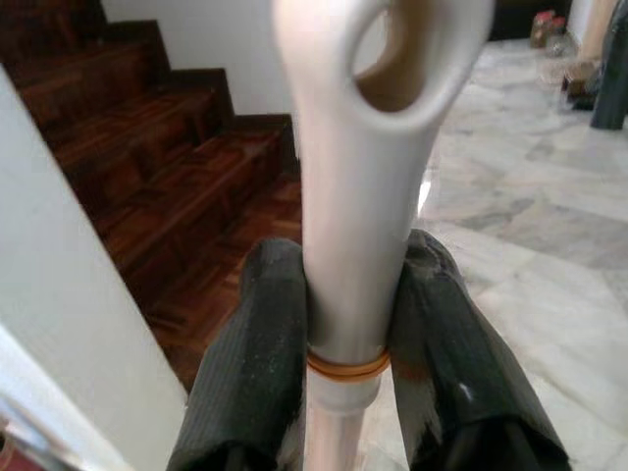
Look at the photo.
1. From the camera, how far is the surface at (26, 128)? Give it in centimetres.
42.4 centimetres
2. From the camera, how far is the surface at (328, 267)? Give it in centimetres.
7.5 centimetres
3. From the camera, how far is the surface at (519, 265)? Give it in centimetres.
115.9 centimetres
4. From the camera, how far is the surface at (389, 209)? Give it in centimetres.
6.6 centimetres
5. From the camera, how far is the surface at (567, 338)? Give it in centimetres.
94.2 centimetres
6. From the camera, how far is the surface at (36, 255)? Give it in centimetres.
45.6 centimetres
